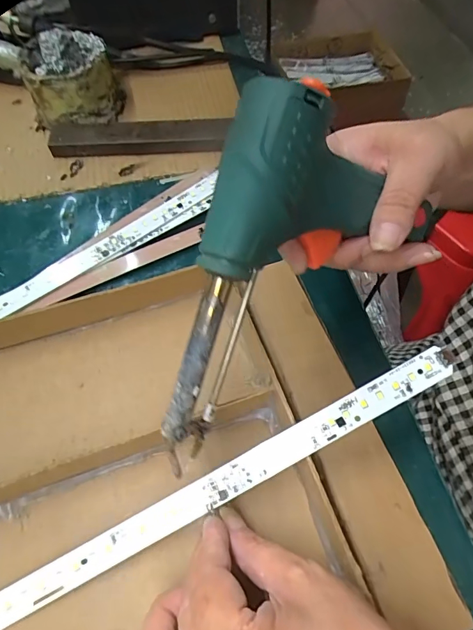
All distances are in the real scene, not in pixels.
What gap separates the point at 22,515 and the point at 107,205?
25.4 centimetres

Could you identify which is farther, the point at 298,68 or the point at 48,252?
the point at 298,68

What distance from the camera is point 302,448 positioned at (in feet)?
0.761

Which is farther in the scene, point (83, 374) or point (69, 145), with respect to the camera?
point (69, 145)

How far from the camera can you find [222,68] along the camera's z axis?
0.461m

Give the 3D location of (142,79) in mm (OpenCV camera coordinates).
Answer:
(-104, -261, 468)

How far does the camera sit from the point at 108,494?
0.842 ft

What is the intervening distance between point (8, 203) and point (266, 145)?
0.299 m

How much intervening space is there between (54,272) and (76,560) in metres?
0.203

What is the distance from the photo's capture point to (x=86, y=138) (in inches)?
15.64

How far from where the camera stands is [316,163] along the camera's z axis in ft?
0.616

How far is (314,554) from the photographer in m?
0.237

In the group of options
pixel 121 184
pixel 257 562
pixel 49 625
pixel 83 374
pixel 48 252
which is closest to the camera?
pixel 257 562

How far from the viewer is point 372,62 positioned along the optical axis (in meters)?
1.258

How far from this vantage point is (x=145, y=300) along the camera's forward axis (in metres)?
0.312

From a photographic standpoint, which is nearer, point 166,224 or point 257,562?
point 257,562

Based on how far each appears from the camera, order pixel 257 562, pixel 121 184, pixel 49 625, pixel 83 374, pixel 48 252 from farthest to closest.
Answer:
1. pixel 121 184
2. pixel 48 252
3. pixel 83 374
4. pixel 49 625
5. pixel 257 562

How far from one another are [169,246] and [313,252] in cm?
15.9

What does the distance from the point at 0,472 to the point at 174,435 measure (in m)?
0.139

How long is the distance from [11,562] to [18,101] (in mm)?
432

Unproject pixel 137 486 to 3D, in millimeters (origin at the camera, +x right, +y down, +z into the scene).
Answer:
(-60, 105, 258)

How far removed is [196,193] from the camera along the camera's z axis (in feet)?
1.211

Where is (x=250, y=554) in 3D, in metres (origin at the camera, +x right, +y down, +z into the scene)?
(0.007, 0.117, 0.206)
